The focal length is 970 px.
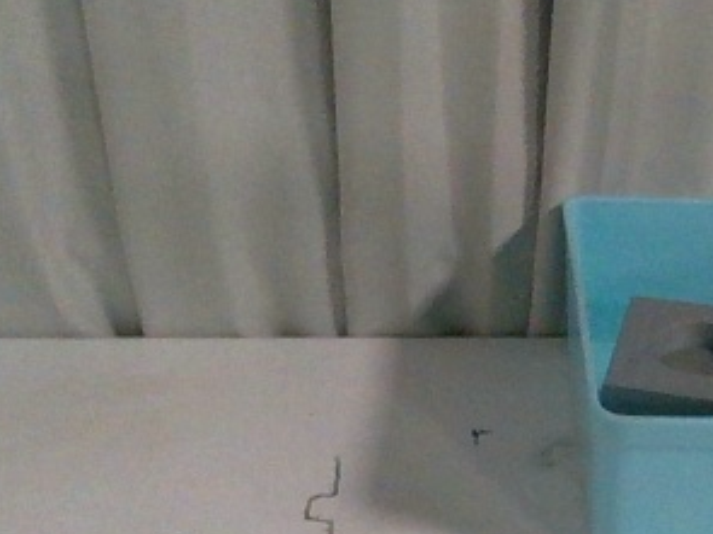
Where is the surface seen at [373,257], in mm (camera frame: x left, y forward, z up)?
(-12, 614, 5)

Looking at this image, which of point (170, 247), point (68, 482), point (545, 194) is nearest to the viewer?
point (68, 482)

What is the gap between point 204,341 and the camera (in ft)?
2.15

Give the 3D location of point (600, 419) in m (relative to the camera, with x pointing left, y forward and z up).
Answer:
(-0.101, 0.388, -0.063)

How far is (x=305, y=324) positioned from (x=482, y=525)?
0.723 feet

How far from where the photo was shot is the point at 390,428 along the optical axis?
0.56 metres

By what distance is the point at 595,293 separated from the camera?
1.984 ft

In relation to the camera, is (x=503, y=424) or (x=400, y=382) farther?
(x=400, y=382)

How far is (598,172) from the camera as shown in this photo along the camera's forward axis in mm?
572

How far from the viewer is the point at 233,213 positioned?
612 millimetres

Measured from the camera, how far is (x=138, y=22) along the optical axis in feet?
1.80

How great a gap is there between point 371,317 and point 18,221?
0.22 metres

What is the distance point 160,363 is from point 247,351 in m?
0.06

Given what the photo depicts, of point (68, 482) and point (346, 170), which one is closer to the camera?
point (68, 482)

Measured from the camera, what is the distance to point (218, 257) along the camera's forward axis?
627mm

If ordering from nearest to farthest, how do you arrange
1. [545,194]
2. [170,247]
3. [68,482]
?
[68,482] < [545,194] < [170,247]

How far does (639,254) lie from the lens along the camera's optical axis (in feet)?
1.94

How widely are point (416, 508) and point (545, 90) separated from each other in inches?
9.79

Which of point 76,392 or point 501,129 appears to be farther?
point 76,392

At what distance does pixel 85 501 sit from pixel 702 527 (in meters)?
0.32

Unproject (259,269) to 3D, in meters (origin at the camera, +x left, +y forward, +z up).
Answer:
(0.060, 0.635, -0.003)

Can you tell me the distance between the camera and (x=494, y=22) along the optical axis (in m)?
0.53

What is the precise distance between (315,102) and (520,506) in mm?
258
